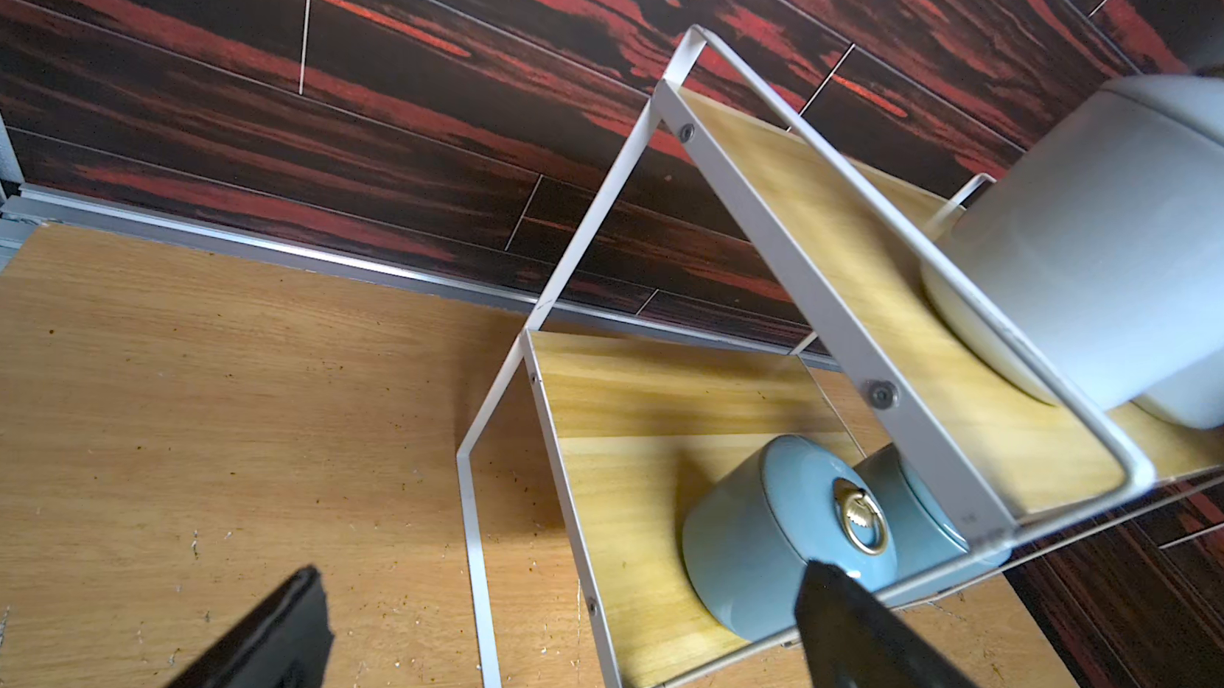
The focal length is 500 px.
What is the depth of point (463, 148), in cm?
46.8
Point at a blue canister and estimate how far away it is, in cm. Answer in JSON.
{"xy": [792, 510], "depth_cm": 22.1}
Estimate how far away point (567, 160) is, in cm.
49.1
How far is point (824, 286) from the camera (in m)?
0.160
